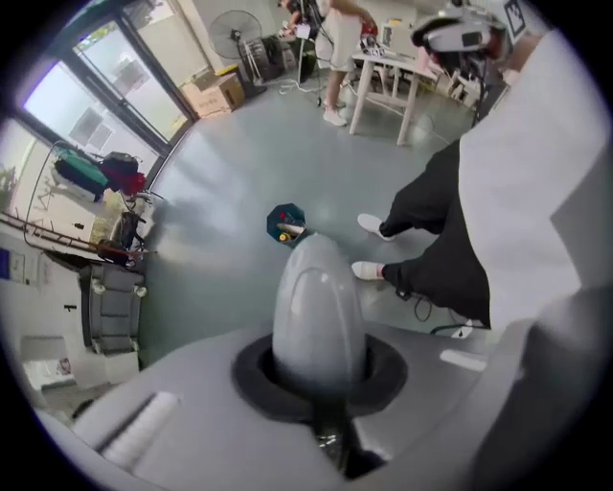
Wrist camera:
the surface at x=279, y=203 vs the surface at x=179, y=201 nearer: The surface at x=279, y=203
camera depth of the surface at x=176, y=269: 44.4 in
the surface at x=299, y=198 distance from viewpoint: 44.4 in
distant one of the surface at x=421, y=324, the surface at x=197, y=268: The surface at x=197, y=268
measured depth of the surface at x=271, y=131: 53.2 in
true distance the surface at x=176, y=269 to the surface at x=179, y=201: 30.8 in
